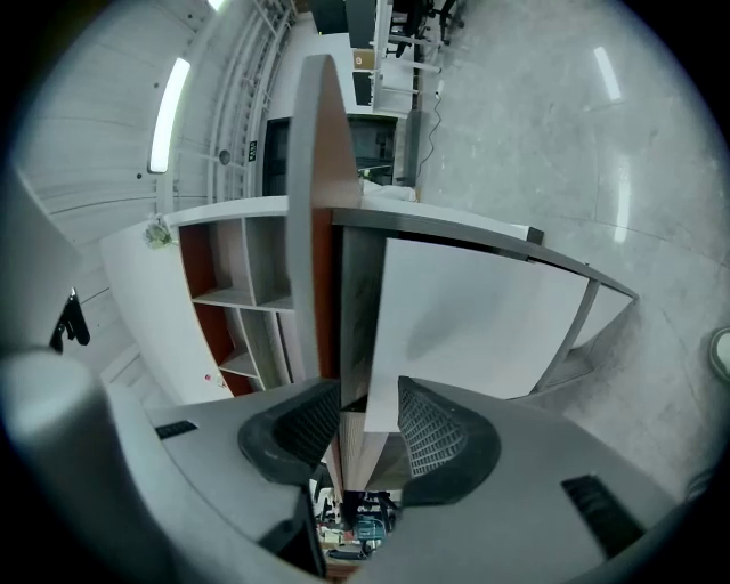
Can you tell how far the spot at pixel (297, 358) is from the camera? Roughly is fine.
~28 inches
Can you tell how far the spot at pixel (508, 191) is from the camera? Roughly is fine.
~25 inches
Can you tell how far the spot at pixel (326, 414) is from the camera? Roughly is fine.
~4 inches
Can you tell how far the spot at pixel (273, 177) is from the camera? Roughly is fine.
~103 inches
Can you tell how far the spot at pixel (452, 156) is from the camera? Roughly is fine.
~46 inches
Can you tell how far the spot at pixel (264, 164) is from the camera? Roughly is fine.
~98 inches
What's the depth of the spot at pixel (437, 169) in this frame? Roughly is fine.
~59 inches
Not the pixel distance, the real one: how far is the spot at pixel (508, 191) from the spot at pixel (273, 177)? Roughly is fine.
~145 inches
